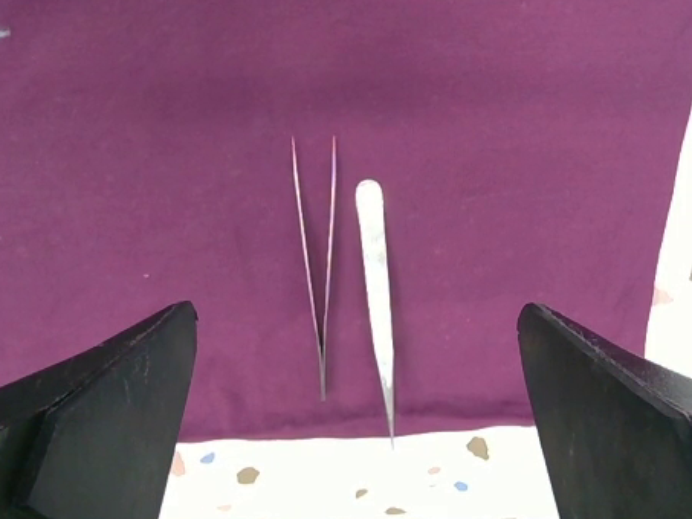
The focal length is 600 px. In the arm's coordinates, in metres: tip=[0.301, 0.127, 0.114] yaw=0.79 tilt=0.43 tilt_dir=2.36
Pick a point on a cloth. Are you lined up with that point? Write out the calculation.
Cloth: pixel (100, 49)
Spot straight below the gripper: (359, 179)
Error right in the image: about -0.094 m
Error up in the image: about 0.052 m
Image right, in the arm's axes = (cos(yaw), sin(yaw)) = (cos(0.79), sin(0.79)) = (0.704, 0.710)
Image up, in the arm's axes = (-sin(yaw), cos(yaw)) = (-0.710, 0.704)
Move = error right * image right + error up * image up = -0.094 * (0.704, 0.710) + 0.052 * (-0.710, 0.704) = (-0.103, -0.030) m
Goal = tip + move = (0.301, 0.127) + (-0.103, -0.030) = (0.198, 0.097) m
Distance to move = sqrt((-0.103)^2 + (-0.030)^2) = 0.107 m
Lined up (within 0.02 m)? 0.107 >= 0.02, so no
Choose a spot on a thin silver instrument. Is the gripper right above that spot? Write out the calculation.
Thin silver instrument: pixel (368, 191)
Spot straight below the gripper: (359, 179)
Error right in the image: about 0.004 m
Error up in the image: about -0.005 m
Image right, in the arm's axes = (cos(yaw), sin(yaw)) = (cos(0.79), sin(0.79)) = (0.704, 0.710)
Image up, in the arm's axes = (-sin(yaw), cos(yaw)) = (-0.710, 0.704)
Move = error right * image right + error up * image up = 0.004 * (0.704, 0.710) + (-0.005) * (-0.710, 0.704) = (0.006, -0.001) m
Goal = tip + move = (0.301, 0.127) + (0.006, -0.001) = (0.307, 0.126) m
Distance to move = sqrt(0.006^2 + (-0.001)^2) = 0.006 m
Lined up (within 0.02 m)? 0.006 < 0.02, so yes
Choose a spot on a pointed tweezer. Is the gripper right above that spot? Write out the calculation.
Pointed tweezer: pixel (321, 324)
Spot straight below the gripper: (359, 179)
Error right in the image: about -0.018 m
Error up in the image: about -0.070 m
Image right, in the arm's axes = (cos(yaw), sin(yaw)) = (cos(0.79), sin(0.79)) = (0.704, 0.710)
Image up, in the arm's axes = (-sin(yaw), cos(yaw)) = (-0.710, 0.704)
Move = error right * image right + error up * image up = -0.018 * (0.704, 0.710) + (-0.070) * (-0.710, 0.704) = (0.037, -0.062) m
Goal = tip + move = (0.301, 0.127) + (0.037, -0.062) = (0.338, 0.065) m
Distance to move = sqrt(0.037^2 + (-0.062)^2) = 0.072 m
Lined up (within 0.02 m)? 0.072 >= 0.02, so no
